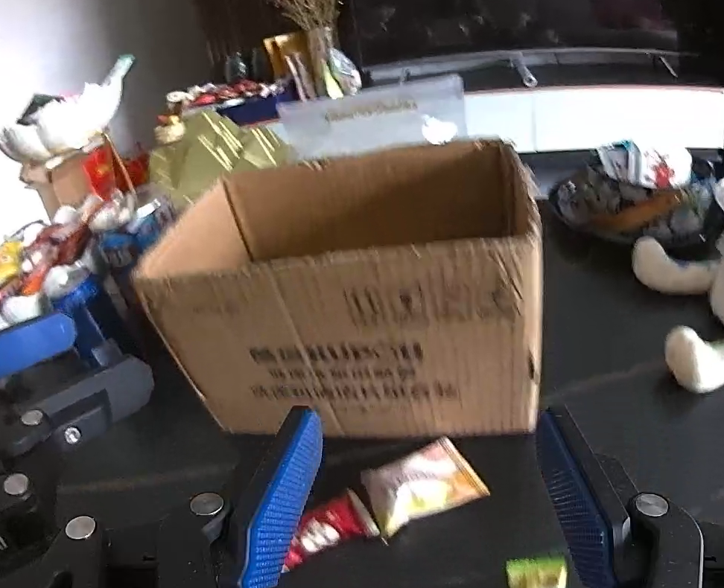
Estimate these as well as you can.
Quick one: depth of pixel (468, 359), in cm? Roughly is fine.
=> Pixel (468, 359) sits about 24 centimetres away.
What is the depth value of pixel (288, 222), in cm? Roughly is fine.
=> The camera is 38 centimetres from pixel (288, 222).
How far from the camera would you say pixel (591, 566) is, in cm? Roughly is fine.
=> The camera is 7 centimetres from pixel (591, 566).
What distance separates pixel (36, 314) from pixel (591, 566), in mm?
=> Roughly 524 millimetres.
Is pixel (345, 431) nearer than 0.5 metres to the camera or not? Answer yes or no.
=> Yes.
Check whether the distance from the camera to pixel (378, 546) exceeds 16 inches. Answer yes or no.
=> No.
